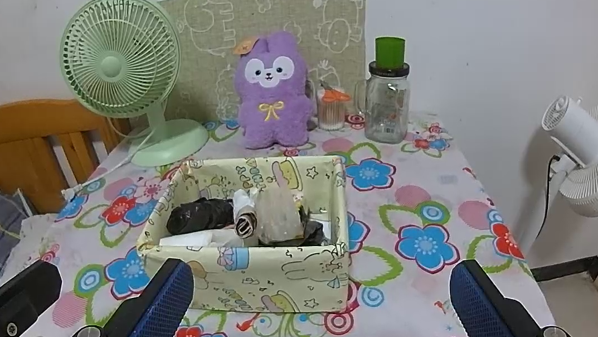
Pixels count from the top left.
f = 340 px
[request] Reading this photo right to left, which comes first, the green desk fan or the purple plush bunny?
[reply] the purple plush bunny
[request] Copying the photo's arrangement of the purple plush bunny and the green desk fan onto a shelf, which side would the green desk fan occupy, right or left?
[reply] left
